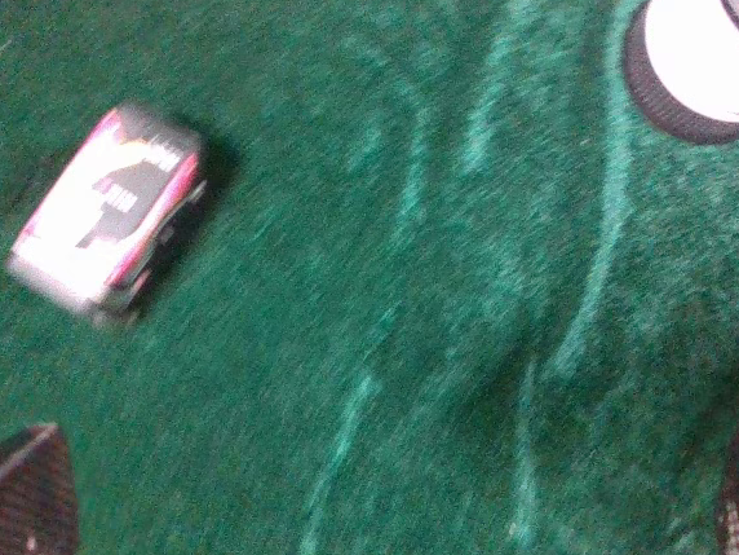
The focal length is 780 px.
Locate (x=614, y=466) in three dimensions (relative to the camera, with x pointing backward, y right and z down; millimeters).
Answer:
(-348, 107, 83)

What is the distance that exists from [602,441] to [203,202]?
207mm

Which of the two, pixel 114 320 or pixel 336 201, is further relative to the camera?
pixel 336 201

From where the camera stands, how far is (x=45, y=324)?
340 mm

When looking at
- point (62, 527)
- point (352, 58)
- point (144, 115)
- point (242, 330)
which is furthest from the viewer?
point (352, 58)

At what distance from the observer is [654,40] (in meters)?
0.35

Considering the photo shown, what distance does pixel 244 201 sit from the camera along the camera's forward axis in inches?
14.02

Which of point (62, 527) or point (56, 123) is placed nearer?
point (62, 527)

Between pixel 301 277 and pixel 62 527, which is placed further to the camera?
pixel 301 277

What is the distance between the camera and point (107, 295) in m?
0.31

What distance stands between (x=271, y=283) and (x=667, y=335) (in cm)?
18.1

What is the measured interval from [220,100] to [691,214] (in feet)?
0.74

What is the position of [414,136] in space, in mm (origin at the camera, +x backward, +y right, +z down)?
(-368, 21, -66)

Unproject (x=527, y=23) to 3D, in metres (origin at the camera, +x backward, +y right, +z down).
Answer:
(-0.384, 0.077, -0.123)

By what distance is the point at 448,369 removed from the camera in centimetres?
35.0

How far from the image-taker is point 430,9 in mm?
381

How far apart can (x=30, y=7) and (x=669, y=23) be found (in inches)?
11.23

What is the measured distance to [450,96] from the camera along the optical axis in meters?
0.37

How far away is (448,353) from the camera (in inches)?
13.83

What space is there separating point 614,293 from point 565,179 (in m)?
0.06

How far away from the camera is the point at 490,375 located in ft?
1.15

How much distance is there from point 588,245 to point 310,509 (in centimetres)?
17.2

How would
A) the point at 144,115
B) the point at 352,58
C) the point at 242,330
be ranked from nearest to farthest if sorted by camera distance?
the point at 144,115 < the point at 242,330 < the point at 352,58
